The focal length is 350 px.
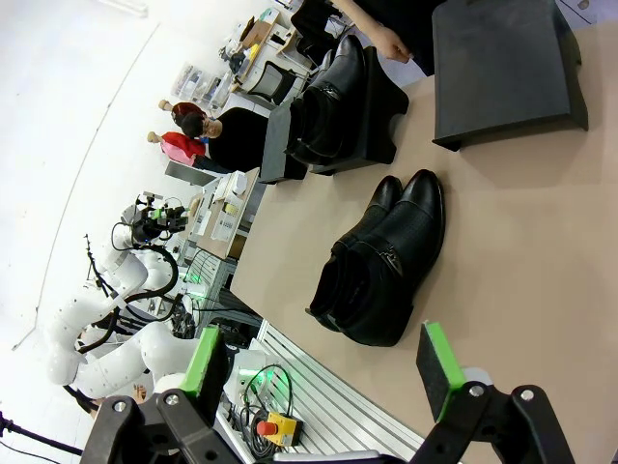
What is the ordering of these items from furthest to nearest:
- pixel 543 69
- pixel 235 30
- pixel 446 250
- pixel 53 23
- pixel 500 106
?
pixel 235 30
pixel 53 23
pixel 446 250
pixel 500 106
pixel 543 69

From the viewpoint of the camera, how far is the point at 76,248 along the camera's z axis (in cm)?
427.8

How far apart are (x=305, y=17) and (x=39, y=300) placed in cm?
501.0

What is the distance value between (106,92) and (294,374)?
5231 mm

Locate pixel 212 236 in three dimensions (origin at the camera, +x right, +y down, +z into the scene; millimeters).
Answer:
(-671, -22, 2354)

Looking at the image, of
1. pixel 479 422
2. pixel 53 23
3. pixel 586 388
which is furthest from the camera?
pixel 53 23

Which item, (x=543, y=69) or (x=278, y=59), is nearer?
(x=543, y=69)

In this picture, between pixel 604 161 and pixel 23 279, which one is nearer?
pixel 604 161

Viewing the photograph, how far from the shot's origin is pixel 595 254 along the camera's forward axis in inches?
10.56

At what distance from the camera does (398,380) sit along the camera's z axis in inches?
17.42

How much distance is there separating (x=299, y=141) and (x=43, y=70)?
5.451 meters

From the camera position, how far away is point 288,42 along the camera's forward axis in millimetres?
4360

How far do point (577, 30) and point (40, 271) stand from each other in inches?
219.60

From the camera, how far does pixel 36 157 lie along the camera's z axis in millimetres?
3770

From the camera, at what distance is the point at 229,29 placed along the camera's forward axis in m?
5.220

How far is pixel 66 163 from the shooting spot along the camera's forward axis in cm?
407.9

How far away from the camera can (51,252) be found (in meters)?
4.015

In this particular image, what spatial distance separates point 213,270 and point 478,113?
77.91 inches

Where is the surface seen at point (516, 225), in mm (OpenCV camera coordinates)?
(248, -17, 369)

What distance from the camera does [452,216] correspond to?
468 mm

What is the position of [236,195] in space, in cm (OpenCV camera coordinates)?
(-48.3, -28.6, 224.1)

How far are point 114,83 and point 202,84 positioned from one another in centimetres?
149.0
